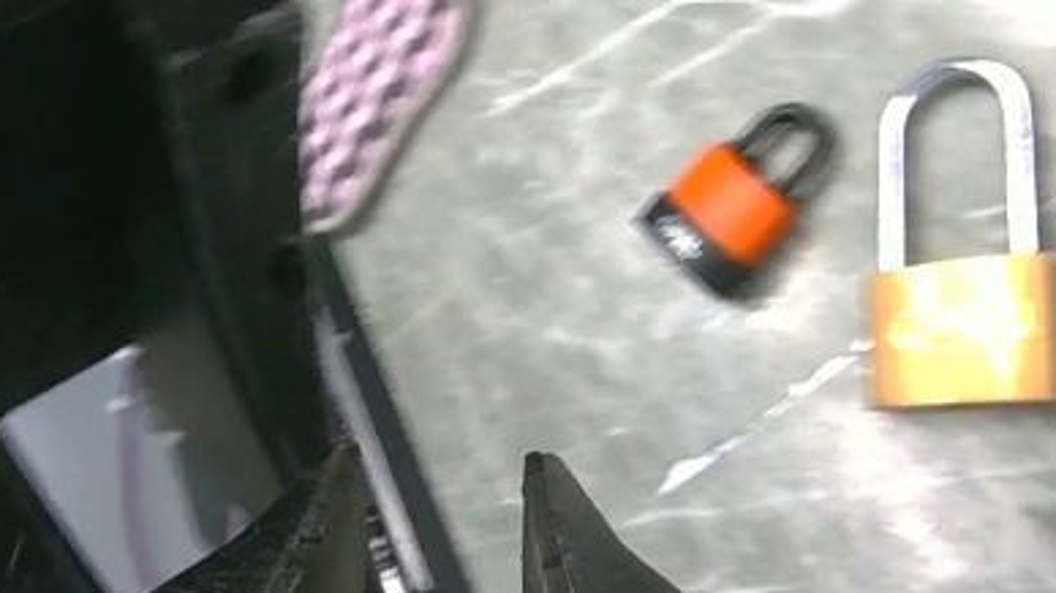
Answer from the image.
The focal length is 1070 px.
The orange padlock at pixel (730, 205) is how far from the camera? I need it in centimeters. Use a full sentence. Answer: The distance from the camera to the orange padlock at pixel (730, 205) is 38.2 cm.
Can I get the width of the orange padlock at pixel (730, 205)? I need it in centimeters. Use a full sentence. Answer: The true width of the orange padlock at pixel (730, 205) is 4.3 cm.
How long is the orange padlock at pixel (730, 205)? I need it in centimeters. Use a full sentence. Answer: The longest side of the orange padlock at pixel (730, 205) is approximately 7.3 cm.
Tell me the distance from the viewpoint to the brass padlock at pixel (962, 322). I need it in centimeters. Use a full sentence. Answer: Judging by eye, the brass padlock at pixel (962, 322) is 32.7 cm from the camera.
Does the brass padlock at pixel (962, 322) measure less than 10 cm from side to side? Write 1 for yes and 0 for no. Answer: 1
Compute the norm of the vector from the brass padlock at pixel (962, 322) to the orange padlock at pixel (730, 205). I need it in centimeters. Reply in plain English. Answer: Straight-line distance, the brass padlock at pixel (962, 322) to the orange padlock at pixel (730, 205): 9.1 cm.
